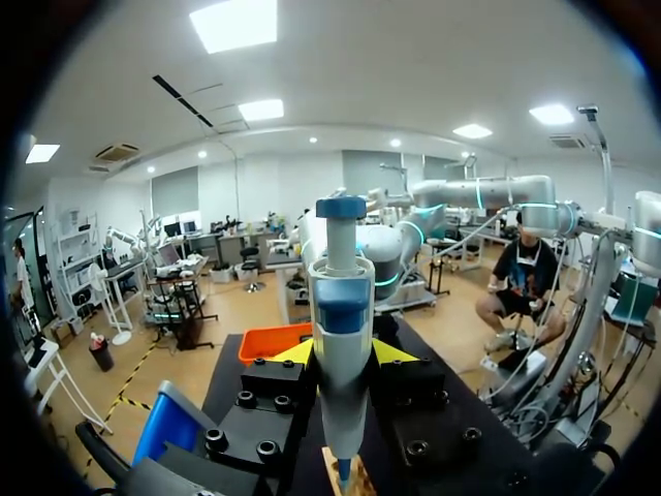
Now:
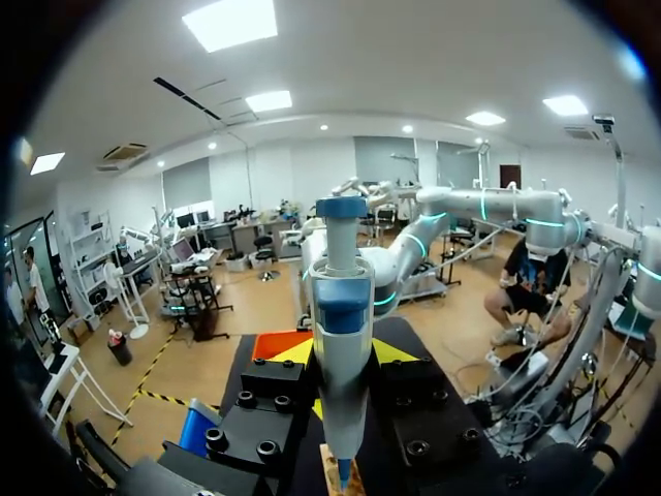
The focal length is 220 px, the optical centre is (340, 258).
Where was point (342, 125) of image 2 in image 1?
[331, 138]
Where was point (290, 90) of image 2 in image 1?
[283, 99]
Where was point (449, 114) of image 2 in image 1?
[437, 126]
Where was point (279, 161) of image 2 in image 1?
[267, 173]
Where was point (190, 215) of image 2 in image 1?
[177, 224]
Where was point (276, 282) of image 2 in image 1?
[261, 294]
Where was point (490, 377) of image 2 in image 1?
[487, 380]
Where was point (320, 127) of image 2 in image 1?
[309, 139]
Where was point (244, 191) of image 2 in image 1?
[231, 202]
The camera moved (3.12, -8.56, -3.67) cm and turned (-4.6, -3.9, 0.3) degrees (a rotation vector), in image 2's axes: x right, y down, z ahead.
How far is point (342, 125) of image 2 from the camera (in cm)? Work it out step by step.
Match in image 1: (331, 138)
Lens distortion: too large to triangulate
Depth: about 389.5 cm
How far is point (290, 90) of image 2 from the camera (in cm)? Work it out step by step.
Match in image 1: (283, 99)
Lens distortion: too large to triangulate
Depth: about 218.1 cm
